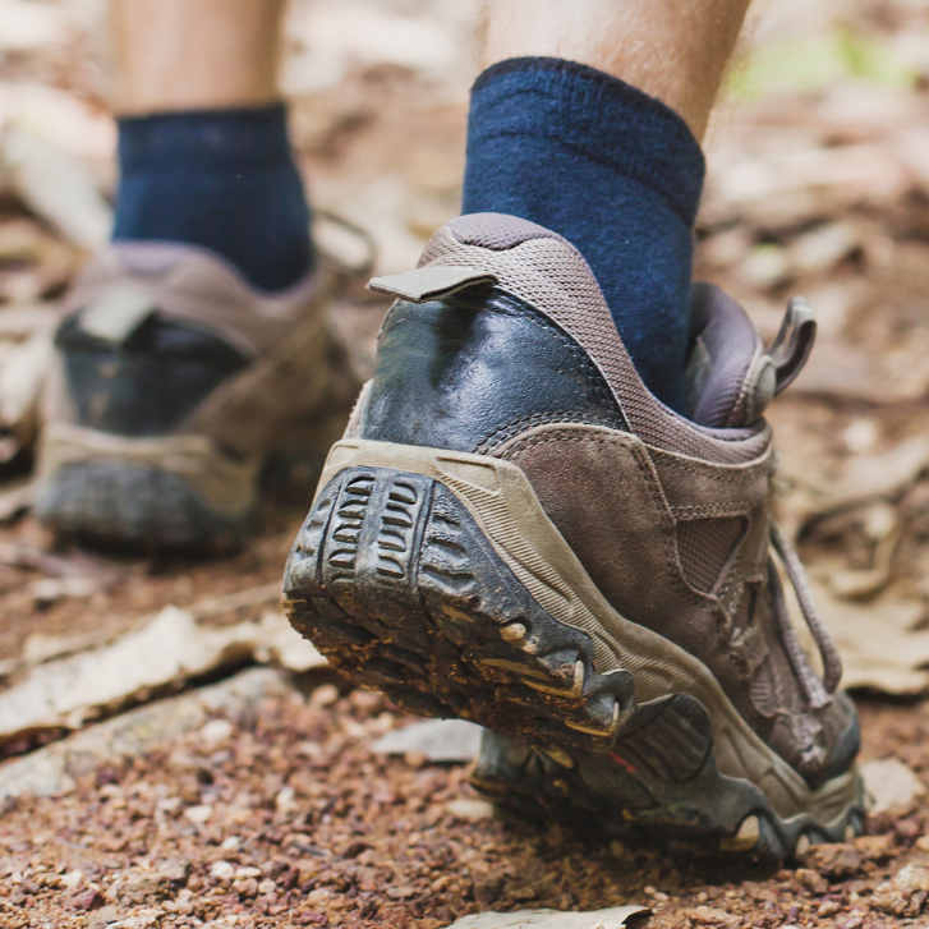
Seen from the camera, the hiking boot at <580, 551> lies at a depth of 21.0 inches.
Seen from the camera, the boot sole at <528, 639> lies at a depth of 20.1 inches.
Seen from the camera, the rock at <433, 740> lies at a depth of 27.8 inches.
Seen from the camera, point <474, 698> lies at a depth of 21.3 inches.
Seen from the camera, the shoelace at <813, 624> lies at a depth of 25.2 inches.
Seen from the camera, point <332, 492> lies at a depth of 20.6 inches.
